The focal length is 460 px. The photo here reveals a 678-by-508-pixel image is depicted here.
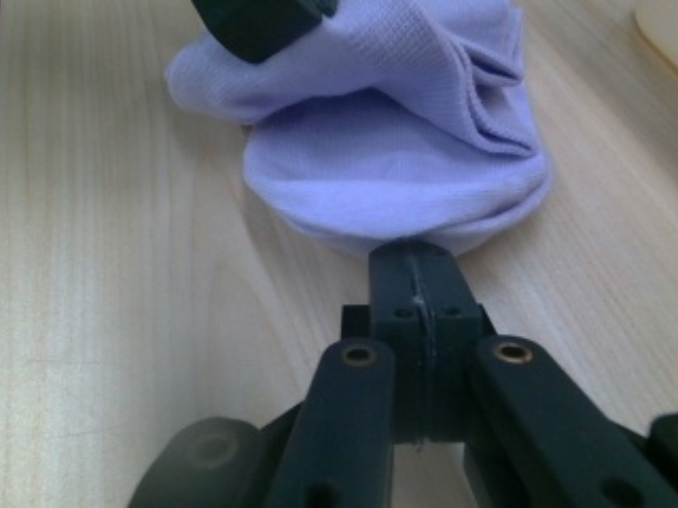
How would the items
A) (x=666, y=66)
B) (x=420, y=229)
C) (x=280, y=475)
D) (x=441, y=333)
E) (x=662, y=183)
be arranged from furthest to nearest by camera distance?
(x=666, y=66) → (x=662, y=183) → (x=420, y=229) → (x=441, y=333) → (x=280, y=475)

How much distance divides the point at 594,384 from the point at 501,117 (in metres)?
0.07

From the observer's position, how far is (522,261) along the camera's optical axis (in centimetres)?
11.5

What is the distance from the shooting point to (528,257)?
116 mm

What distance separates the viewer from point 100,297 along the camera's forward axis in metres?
0.13

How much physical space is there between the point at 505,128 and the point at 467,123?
0.034ft

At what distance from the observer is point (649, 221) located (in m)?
0.12

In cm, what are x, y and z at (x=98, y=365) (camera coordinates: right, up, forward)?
(-5.9, -2.8, 11.7)

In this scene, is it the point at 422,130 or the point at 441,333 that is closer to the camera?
the point at 441,333

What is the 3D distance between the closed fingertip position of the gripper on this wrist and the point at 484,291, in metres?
0.02

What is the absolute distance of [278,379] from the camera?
109 mm

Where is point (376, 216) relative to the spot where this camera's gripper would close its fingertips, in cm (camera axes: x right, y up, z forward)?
(-0.8, 1.4, -2.0)

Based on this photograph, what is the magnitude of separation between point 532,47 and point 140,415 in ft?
0.53

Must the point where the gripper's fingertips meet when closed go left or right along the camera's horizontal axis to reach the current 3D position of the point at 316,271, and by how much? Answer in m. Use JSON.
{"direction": "left", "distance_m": 0.021}

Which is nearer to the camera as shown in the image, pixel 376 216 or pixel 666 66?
pixel 376 216

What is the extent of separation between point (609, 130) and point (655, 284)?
0.168 ft

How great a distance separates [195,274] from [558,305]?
0.09 meters

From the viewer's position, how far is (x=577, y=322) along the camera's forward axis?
10.6 centimetres

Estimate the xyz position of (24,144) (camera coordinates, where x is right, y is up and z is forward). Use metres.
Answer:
(-0.104, 0.036, 0.159)

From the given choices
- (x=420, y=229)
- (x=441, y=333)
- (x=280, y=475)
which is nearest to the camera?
(x=280, y=475)

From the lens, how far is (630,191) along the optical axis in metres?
0.12

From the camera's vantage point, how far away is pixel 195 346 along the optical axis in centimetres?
11.6

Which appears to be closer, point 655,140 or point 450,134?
point 450,134

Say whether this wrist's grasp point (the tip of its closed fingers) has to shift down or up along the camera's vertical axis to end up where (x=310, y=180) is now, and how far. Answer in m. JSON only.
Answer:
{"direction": "up", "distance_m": 0.022}

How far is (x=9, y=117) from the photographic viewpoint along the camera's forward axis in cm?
16.6

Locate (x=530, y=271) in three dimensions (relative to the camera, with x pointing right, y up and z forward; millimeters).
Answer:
(49, -5, 114)

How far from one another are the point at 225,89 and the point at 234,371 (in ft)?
0.21
